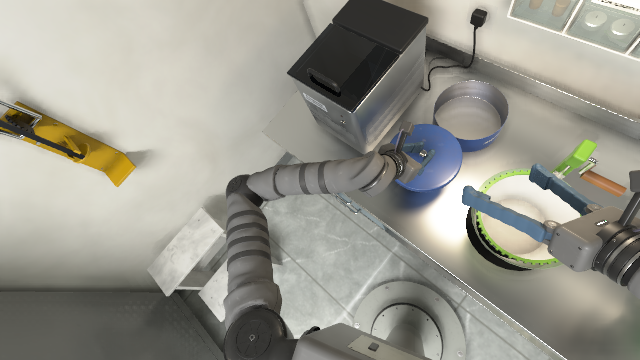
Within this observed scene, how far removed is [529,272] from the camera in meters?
0.793

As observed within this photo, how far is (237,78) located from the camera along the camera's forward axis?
4.588 ft

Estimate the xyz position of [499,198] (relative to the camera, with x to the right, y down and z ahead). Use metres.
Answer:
(0.488, 0.050, 0.844)

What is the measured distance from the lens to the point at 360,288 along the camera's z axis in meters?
1.698

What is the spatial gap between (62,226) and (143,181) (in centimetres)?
31.9

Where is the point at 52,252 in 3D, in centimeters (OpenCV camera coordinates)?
(-104.4, 28.3, 121.1)

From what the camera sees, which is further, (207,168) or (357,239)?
(357,239)

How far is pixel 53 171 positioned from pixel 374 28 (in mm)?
1134

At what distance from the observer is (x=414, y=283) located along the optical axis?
1.591 meters

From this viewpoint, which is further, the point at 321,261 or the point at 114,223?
the point at 321,261

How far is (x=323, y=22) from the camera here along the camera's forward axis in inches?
57.24

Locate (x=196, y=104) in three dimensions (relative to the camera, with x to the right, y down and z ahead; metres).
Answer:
(-0.524, -0.320, 1.316)

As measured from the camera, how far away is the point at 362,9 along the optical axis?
860 mm

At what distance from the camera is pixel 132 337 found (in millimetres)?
1379

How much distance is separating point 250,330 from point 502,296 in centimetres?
64.3

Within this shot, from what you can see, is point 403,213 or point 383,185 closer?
point 383,185

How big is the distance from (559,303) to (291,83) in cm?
144.5

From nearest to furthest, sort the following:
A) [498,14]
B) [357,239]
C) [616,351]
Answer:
[616,351]
[498,14]
[357,239]

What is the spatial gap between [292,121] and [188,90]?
1.517ft

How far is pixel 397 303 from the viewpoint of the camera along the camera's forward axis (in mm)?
1533

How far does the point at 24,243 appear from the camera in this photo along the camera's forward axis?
1.112m

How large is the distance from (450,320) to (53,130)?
1.764m

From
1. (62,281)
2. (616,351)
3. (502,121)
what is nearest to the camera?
(616,351)
